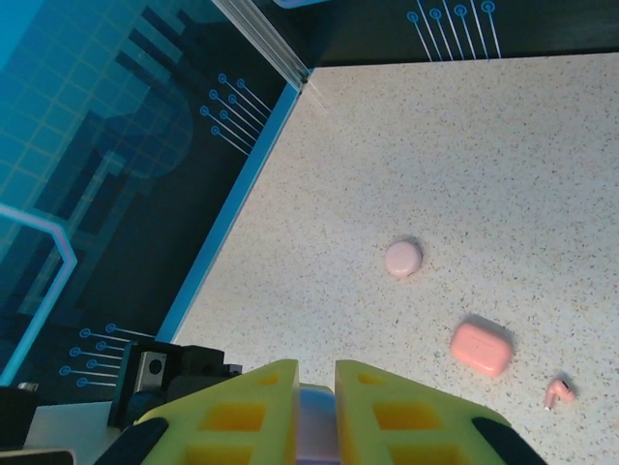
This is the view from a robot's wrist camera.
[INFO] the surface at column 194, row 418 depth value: 6.4 cm
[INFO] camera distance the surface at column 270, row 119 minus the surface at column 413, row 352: 37.1 cm
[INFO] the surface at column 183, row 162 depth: 72.3 cm
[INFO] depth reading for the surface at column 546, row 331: 38.9 cm
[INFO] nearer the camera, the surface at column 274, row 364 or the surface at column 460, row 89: The surface at column 274, row 364
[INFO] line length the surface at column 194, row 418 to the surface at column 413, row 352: 43.4 cm
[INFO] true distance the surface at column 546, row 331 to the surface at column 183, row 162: 63.9 cm
